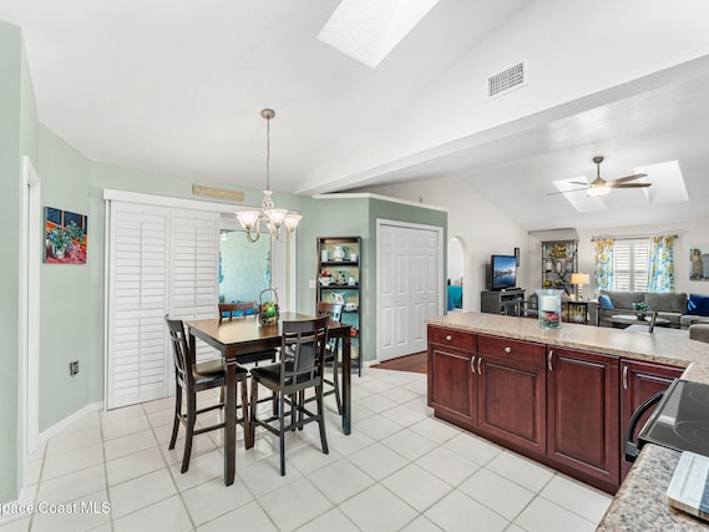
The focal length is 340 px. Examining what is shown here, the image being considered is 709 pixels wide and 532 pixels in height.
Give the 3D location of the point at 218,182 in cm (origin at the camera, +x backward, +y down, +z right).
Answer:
(-409, -103, -169)

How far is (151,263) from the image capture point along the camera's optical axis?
11.6ft

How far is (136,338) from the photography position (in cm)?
345

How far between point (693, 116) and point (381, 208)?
315 centimetres

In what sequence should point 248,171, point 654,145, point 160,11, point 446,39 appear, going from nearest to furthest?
point 160,11 → point 446,39 → point 248,171 → point 654,145

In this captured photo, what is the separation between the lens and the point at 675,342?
2215 mm

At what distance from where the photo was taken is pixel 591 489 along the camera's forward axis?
87.0 inches

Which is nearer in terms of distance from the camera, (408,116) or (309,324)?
(309,324)

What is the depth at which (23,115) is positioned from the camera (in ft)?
6.19

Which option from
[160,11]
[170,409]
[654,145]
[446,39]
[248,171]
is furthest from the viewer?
[654,145]

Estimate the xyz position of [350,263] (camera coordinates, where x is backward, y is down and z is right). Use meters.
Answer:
(-4.67, -0.04, -0.07)

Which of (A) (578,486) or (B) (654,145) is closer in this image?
(A) (578,486)

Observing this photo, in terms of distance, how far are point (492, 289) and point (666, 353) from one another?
6.08m

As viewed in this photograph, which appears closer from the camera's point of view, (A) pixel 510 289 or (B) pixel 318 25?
(B) pixel 318 25

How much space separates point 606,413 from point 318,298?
3.26m

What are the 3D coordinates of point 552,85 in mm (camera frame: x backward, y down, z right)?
(-2328, -1216, 1325)

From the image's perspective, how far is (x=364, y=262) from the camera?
470 cm

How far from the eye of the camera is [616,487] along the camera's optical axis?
214 centimetres

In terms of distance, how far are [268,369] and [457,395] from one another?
1616mm

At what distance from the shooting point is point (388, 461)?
8.09ft

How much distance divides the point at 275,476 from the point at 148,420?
1.60 meters

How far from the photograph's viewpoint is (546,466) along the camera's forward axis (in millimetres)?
2443

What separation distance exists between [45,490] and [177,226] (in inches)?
99.1
